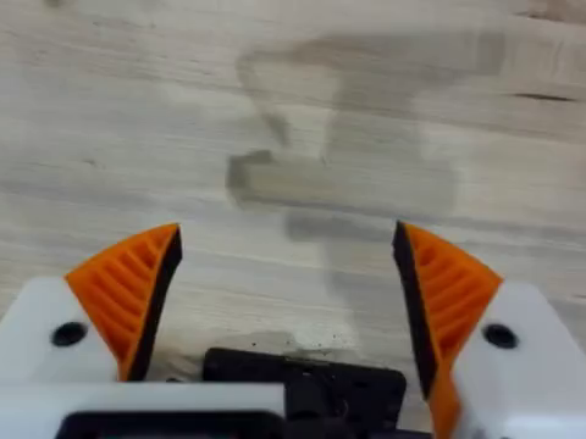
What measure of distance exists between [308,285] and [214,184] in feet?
0.430

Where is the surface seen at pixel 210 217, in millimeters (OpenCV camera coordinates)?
(-76, -2, 406)

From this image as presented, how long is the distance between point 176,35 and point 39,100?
0.130m

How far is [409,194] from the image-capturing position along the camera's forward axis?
0.404 m

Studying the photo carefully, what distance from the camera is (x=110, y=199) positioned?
39.8 centimetres

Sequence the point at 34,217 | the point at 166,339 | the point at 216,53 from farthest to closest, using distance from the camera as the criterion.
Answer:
the point at 166,339 > the point at 34,217 > the point at 216,53

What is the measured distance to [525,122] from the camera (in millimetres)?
388

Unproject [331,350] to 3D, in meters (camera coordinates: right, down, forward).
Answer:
(0.038, 0.131, 0.450)

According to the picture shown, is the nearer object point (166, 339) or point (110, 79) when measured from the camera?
point (110, 79)

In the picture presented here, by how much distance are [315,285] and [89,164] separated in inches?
9.21

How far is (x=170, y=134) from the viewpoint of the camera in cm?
38.2

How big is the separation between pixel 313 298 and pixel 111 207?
0.206m

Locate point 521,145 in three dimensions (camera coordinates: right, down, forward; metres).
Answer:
(0.199, -0.065, 0.394)

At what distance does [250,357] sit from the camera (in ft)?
1.435

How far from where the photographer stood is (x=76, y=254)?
16.28 inches

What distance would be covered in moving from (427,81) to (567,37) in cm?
11.6

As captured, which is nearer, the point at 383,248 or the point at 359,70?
the point at 359,70

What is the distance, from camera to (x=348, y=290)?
0.431 meters

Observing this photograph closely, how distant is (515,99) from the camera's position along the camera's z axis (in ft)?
1.254

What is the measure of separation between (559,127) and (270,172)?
0.252 meters

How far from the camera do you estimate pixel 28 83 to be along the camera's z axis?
1.200 feet

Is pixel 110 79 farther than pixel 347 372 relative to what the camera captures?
No

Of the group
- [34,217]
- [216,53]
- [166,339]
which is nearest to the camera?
[216,53]
